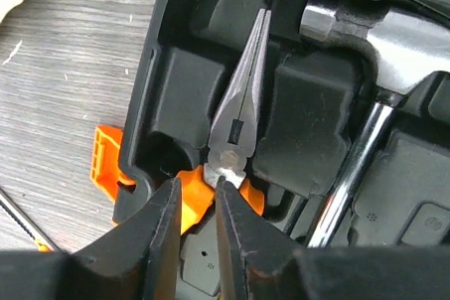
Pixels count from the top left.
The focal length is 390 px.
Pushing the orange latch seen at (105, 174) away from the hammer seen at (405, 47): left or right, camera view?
Left
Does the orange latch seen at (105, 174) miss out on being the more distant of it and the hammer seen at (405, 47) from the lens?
No
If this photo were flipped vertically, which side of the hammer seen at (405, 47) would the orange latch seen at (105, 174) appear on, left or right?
Left
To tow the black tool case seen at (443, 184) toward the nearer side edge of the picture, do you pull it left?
No
